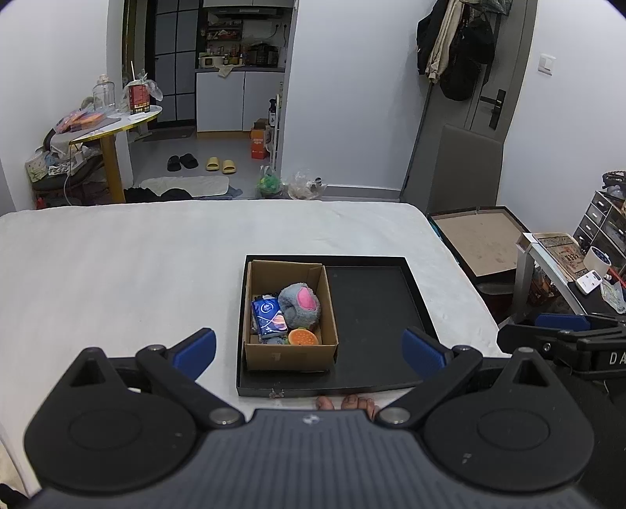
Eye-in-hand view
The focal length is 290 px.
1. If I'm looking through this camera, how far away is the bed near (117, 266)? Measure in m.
Estimated at 0.598 m.
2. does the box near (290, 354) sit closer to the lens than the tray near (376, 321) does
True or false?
true
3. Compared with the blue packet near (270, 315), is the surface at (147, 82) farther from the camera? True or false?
true
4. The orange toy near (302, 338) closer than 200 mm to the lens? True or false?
false
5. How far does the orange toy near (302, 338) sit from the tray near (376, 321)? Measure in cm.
17.3 cm or so.
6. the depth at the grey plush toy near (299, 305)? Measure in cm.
Maybe 48.2 cm.
